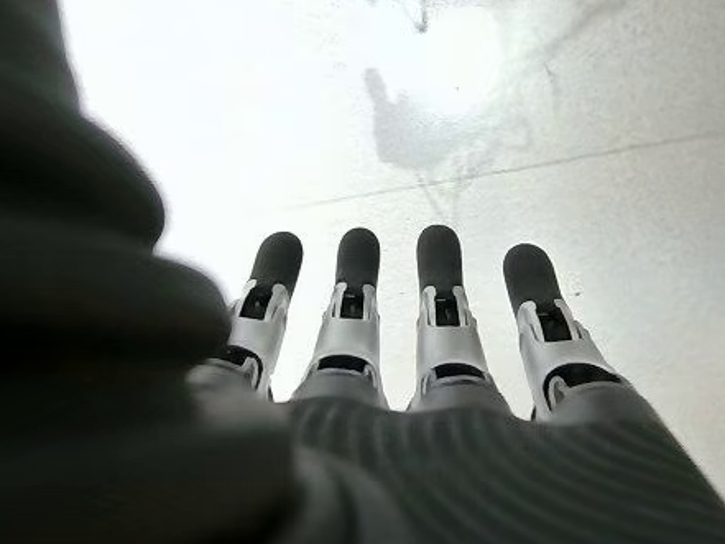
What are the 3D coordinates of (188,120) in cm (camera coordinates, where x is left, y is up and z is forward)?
(22.1, 19.2, 60.9)

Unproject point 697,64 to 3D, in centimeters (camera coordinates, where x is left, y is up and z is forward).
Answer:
(-35.6, 22.1, 51.3)

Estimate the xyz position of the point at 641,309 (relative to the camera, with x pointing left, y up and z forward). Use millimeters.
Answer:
(-371, -49, 658)

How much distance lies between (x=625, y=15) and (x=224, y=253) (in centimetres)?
56.8

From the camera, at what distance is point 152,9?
547 mm

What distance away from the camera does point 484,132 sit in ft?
1.884

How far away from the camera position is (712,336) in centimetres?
66.3

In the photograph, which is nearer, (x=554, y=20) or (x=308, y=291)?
(x=554, y=20)

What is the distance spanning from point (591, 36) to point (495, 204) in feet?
0.684

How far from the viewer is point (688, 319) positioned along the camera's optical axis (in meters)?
0.656

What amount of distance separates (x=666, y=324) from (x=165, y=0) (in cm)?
74.7

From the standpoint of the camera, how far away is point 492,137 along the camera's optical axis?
1.888 feet

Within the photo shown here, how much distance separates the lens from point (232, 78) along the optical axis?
0.578m

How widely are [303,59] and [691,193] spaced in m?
0.481

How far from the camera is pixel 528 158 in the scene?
58.2 centimetres

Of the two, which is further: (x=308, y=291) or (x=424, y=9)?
(x=308, y=291)

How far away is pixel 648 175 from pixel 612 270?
0.129 m

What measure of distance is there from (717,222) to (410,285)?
380mm

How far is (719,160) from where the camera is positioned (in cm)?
55.4

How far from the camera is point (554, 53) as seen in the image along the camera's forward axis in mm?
526
